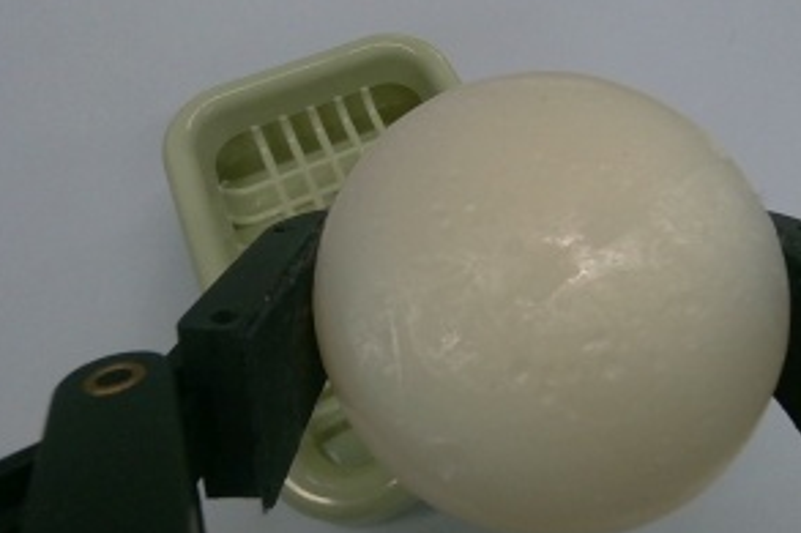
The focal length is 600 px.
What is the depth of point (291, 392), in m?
0.076
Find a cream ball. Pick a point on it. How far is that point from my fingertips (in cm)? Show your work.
Where the fingertips would meet: pixel (523, 252), depth ≈ 11.4 cm
Cream ball: pixel (550, 274), depth ≈ 6.8 cm
Ahead = object depth − fingertip depth = 6.8 − 11.4 = -4.6 cm
Right of the fingertips ≈ -0.1 cm
Down from the fingertips ≈ 0.0 cm
Total distance = √(ahead² + right² + down²) = √((-4.6)² + (-0.1)² + 0.0²) = 4.6 cm
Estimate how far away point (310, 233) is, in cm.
8.7
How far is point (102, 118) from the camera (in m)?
0.199
